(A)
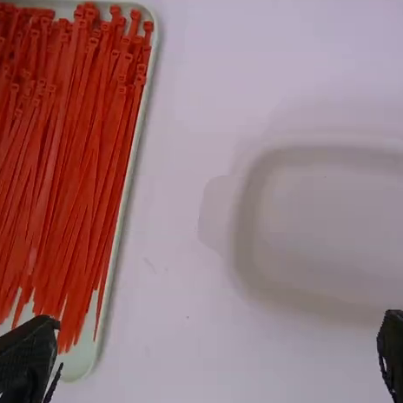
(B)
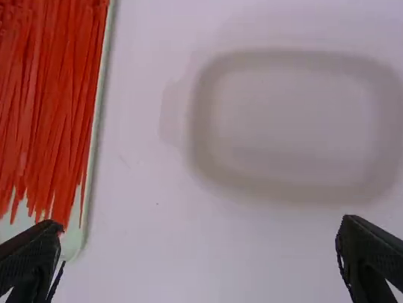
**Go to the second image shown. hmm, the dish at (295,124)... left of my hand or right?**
For the dish at (295,124), it's right.

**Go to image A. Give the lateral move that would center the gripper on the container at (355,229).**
Looks like 11 cm to the right.

